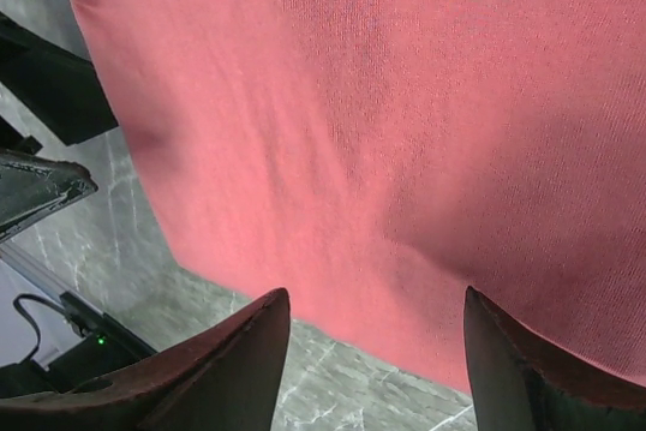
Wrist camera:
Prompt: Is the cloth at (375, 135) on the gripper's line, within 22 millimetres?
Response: no

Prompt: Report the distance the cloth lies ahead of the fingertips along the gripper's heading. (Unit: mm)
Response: 40

